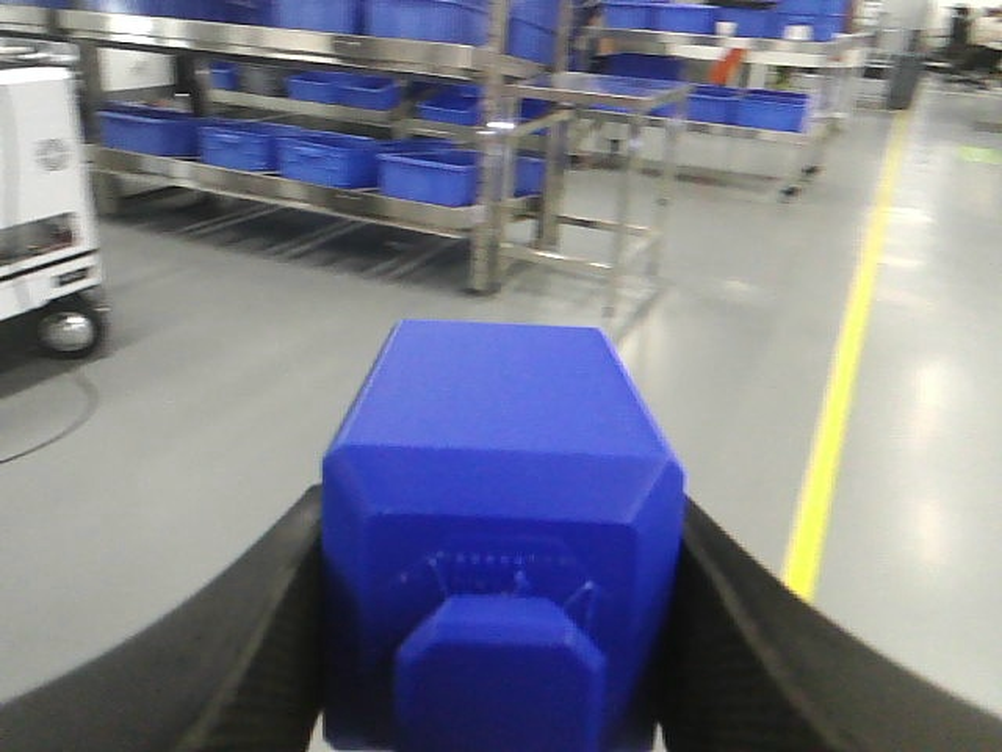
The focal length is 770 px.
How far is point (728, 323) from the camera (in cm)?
285.9
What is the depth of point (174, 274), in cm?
308.6
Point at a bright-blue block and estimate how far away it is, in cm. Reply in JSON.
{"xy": [498, 462], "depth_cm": 11.3}
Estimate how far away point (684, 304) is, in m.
3.004
